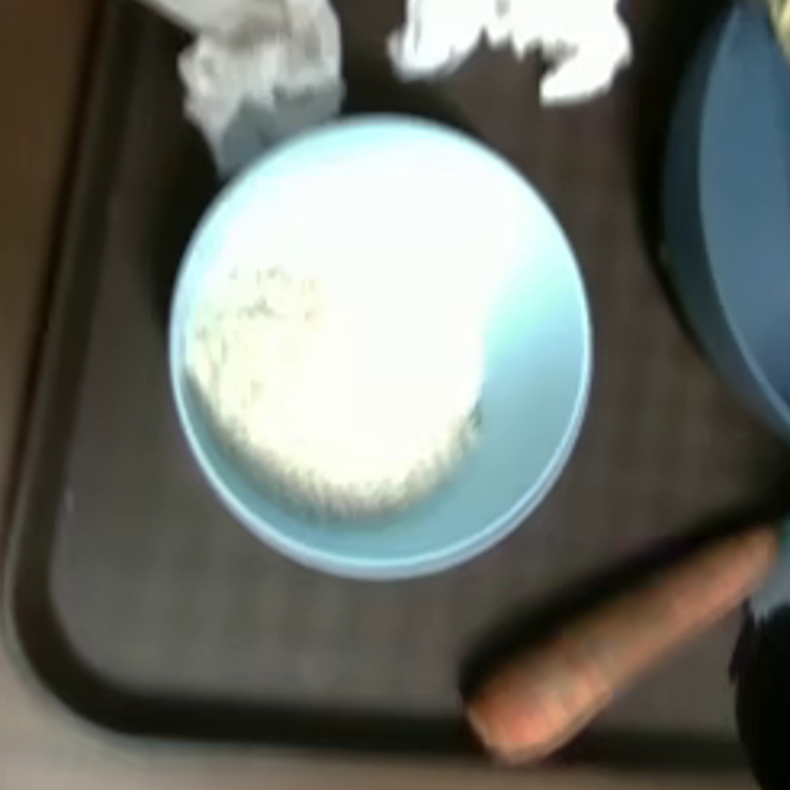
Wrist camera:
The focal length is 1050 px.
The bowl located at 377,200 has a width of 4.5 inches.
